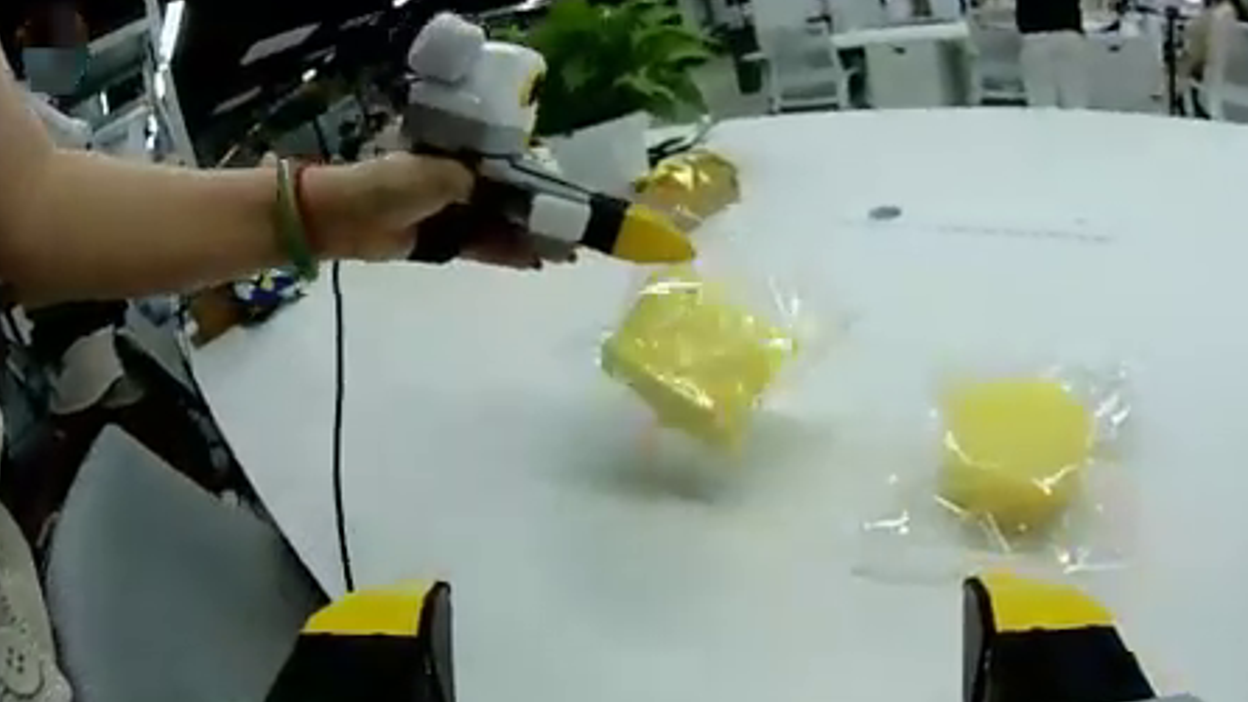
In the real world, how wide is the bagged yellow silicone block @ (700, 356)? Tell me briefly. Side to side, the width of the bagged yellow silicone block @ (700, 356) is about 9.6 cm.
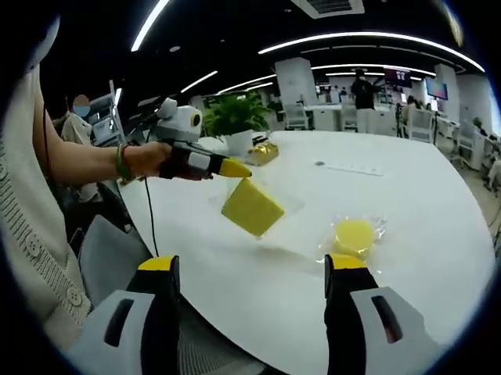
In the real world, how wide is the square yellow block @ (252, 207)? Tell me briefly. Side to side, the width of the square yellow block @ (252, 207) is about 8.4 cm.
